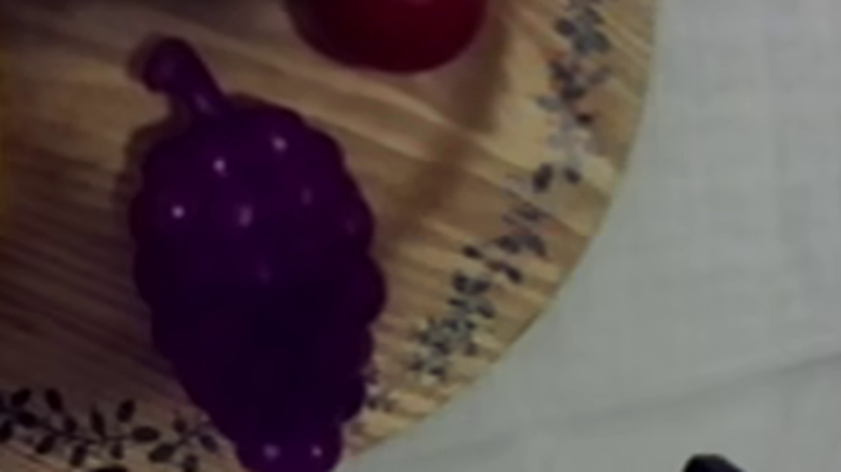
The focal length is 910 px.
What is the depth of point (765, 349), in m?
0.336
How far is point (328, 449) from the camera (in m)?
0.262
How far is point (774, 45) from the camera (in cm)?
30.6
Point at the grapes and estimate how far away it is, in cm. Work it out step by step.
Position in the image: (260, 293)
Edge pixels: (134, 281), (374, 261)
Apparent span = √((374 - 134)² + (281 - 261)²) = 241 px
Actual span ≈ 6.7 cm
Depth = focal length × actual span / apparent span = 910 × 6.7 / 241 = 25.3 cm
